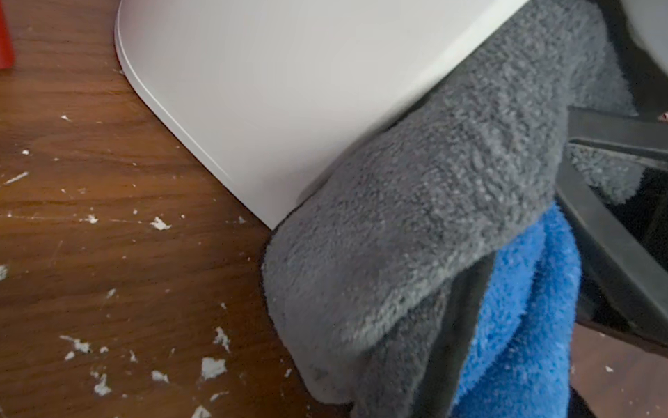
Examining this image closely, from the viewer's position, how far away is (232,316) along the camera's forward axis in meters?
0.19

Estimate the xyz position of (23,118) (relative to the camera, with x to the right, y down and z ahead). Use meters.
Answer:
(-0.118, -0.032, 0.170)

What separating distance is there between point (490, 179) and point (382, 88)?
4.1 centimetres

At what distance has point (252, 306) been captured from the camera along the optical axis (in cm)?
19.5

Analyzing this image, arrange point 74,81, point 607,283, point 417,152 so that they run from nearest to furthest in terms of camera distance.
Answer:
1. point 417,152
2. point 607,283
3. point 74,81

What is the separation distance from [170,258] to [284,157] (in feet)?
0.20

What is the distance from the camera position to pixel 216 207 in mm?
200

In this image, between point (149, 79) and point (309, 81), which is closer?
point (309, 81)

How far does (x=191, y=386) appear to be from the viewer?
0.17 metres

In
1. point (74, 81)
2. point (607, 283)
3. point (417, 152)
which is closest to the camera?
point (417, 152)

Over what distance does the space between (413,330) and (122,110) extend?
0.15 metres

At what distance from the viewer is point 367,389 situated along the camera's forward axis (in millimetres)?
124

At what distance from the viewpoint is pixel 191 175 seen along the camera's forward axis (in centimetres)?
19.8

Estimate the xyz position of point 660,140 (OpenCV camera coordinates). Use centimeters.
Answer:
(9.8, -2.0, 14.6)

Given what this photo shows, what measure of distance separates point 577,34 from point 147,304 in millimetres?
163

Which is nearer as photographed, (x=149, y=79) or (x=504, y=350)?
(x=504, y=350)

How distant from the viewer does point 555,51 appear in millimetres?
126

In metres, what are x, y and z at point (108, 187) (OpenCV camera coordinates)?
(-0.089, -0.008, 0.178)

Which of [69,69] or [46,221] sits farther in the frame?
[69,69]

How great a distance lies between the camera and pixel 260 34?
144mm

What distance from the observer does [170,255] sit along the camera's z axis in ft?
0.60

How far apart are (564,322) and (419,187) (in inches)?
2.32

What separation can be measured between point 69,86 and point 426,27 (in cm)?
14.4
